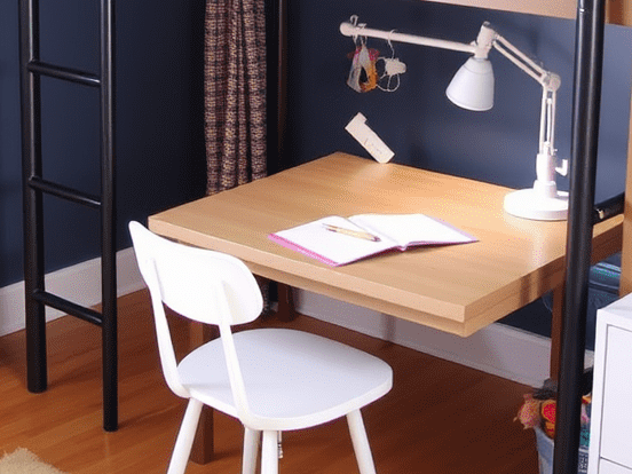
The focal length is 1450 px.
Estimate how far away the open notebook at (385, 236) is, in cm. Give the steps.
Endpoints: (270, 237), (476, 239)
Physical size ≈ 38.9 cm
Apparent size = √((476 - 270)² + (239 - 237)²) = 206 px
Depth = focal length · physical size / apparent size = 1450 · 38.9 / 206 = 273.8 cm
